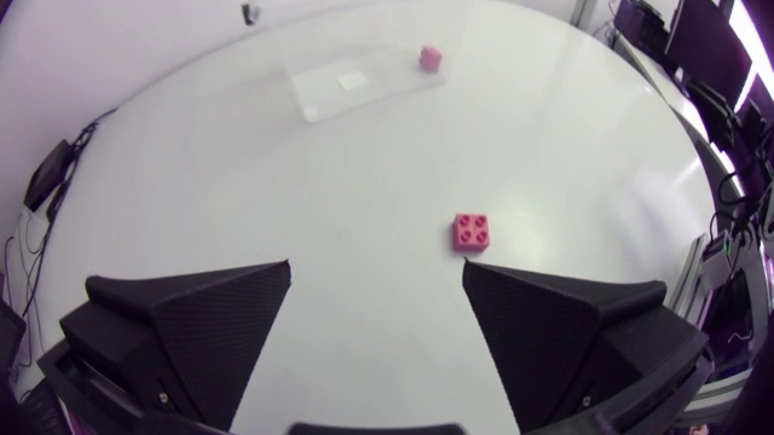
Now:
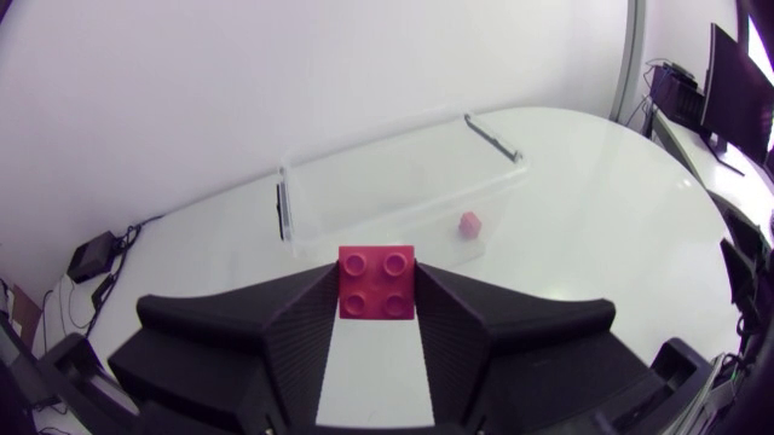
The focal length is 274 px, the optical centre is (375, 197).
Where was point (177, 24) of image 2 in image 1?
out of view
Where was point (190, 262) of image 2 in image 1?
[143, 134]
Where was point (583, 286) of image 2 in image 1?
[550, 128]
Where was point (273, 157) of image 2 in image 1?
[232, 31]
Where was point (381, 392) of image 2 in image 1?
[348, 207]
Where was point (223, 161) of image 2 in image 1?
[182, 38]
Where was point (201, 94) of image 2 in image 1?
out of view
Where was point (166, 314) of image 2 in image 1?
on the gripper
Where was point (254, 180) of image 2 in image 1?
[211, 56]
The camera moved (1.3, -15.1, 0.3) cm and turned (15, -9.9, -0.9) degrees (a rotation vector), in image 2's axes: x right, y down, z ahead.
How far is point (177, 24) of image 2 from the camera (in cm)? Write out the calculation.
Match in image 1: out of view, so can't triangulate
Estimated depth: about 34.8 cm
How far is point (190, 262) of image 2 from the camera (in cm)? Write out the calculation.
Match in image 1: (143, 134)
Lens distortion: too large to triangulate
Estimated depth: about 45.9 cm
